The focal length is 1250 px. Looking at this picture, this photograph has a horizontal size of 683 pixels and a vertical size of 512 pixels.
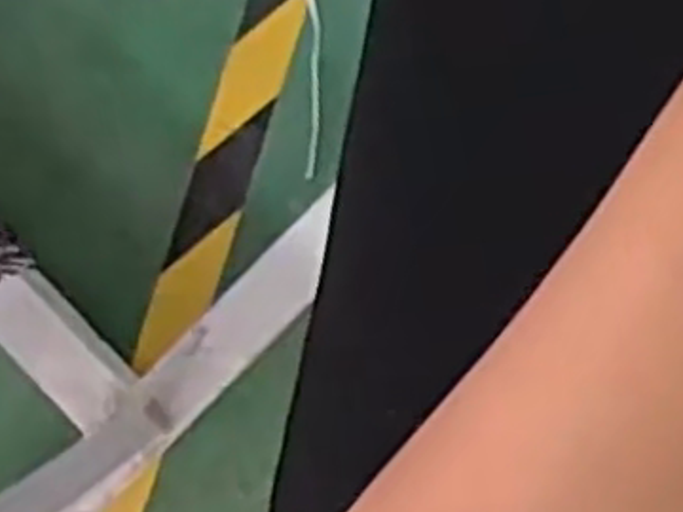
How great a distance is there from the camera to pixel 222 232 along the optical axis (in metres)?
0.88

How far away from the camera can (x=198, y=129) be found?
890 millimetres

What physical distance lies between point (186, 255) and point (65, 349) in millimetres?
108

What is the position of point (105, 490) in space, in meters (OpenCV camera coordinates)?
(-0.164, 0.163, 0.912)

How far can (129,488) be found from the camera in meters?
0.92

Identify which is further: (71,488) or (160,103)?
(160,103)

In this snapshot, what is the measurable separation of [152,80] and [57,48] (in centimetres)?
6.7

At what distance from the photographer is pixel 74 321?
900 millimetres

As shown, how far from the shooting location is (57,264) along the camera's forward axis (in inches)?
35.73

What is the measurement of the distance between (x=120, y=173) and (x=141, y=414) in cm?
16.9

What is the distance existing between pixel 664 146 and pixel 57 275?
0.73 m

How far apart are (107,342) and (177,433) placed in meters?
0.09

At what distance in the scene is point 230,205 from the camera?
2.905ft

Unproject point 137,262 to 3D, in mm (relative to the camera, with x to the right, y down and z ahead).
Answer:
(-142, 4, 902)

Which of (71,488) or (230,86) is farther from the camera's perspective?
(230,86)

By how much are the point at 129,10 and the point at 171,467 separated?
0.33 metres

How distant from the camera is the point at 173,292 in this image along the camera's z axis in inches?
35.41

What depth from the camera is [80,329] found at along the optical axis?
35.61 inches

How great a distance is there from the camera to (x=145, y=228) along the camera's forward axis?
0.90 metres

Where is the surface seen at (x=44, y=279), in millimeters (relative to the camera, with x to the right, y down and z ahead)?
(-204, 15, 897)
